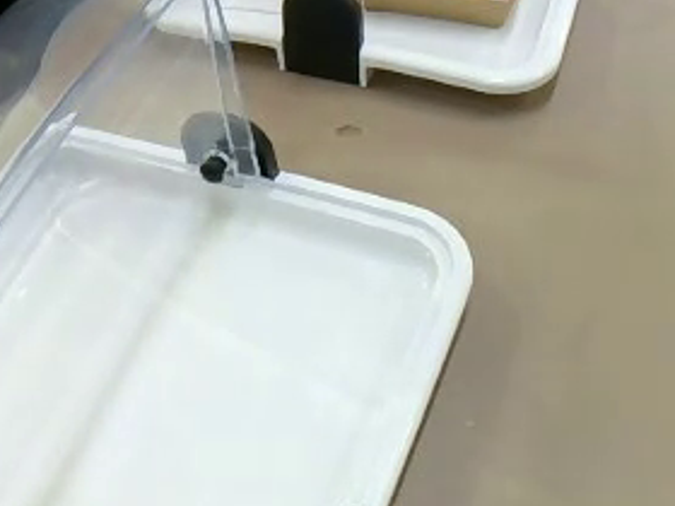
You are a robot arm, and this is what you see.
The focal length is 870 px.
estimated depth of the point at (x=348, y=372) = 0.45 meters.
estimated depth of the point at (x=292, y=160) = 0.55 meters.
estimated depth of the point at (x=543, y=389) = 0.45 meters.
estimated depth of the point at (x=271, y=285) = 0.48 meters.
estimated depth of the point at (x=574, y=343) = 0.46 meters.
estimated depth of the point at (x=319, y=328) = 0.47 meters.
